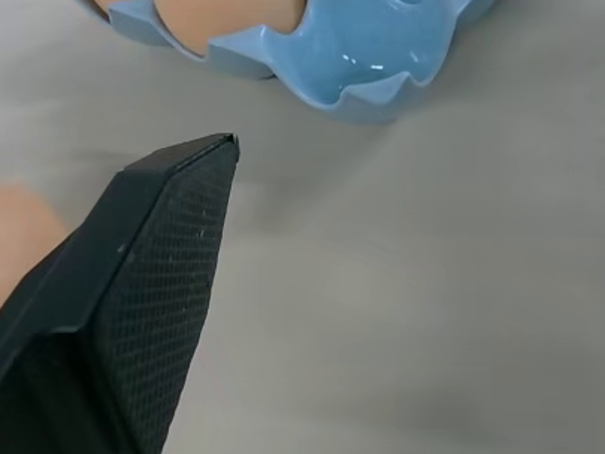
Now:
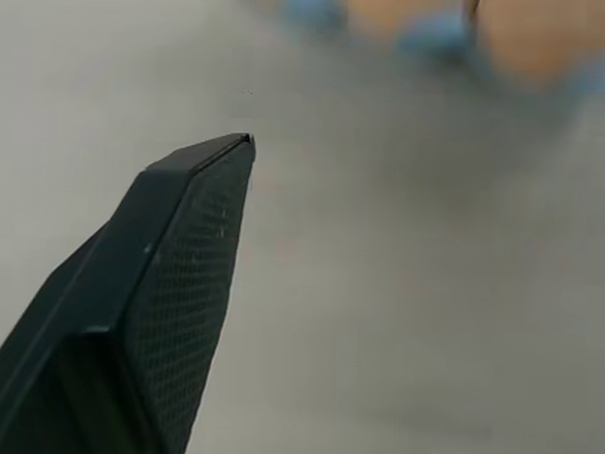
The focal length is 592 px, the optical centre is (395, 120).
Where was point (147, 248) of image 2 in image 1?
on the gripper
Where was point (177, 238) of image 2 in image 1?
on the gripper
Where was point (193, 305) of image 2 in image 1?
on the gripper
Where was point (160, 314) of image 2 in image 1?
on the gripper
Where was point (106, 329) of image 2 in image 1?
on the gripper
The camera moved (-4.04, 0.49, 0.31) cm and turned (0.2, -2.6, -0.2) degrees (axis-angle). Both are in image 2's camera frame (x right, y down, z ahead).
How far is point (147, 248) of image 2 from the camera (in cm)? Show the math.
Same point in image 1: it moves with the camera, so can't triangulate
Estimated depth ≈ 6.3 cm
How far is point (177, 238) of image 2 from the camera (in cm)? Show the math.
Same point in image 1: it moves with the camera, so can't triangulate
Estimated depth ≈ 6.8 cm
